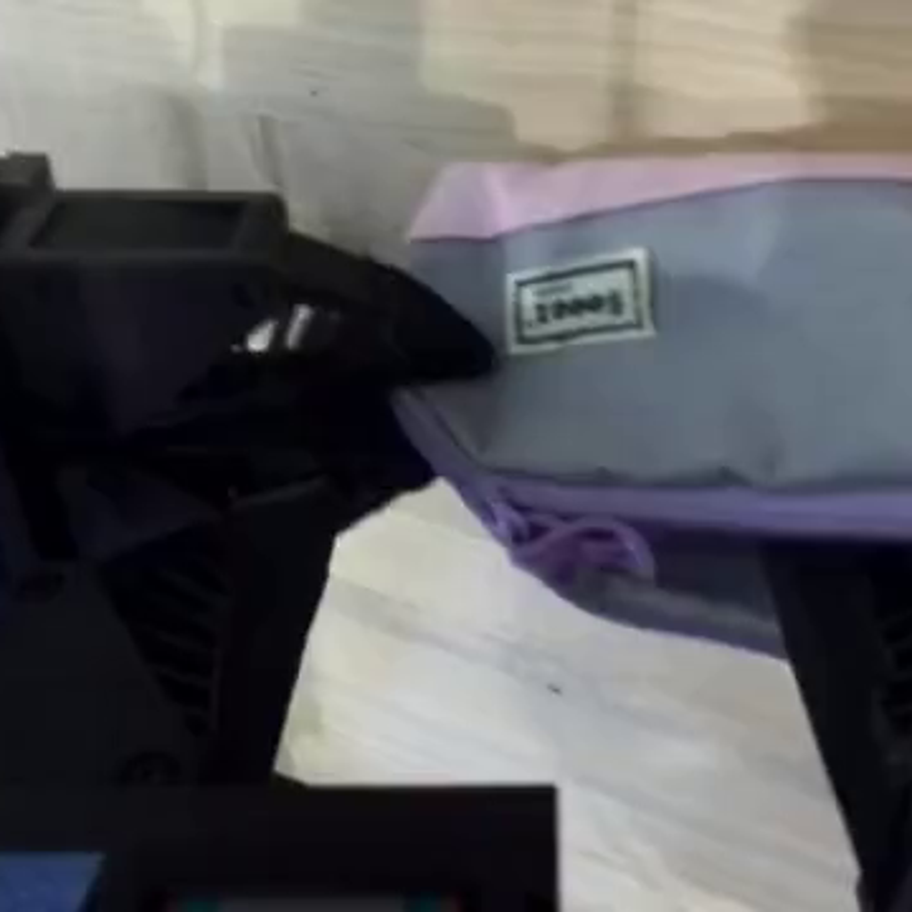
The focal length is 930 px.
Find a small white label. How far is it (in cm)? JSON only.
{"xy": [578, 302], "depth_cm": 21.9}
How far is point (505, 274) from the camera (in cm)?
23.1
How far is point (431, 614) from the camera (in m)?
0.374
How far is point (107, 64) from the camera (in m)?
0.302
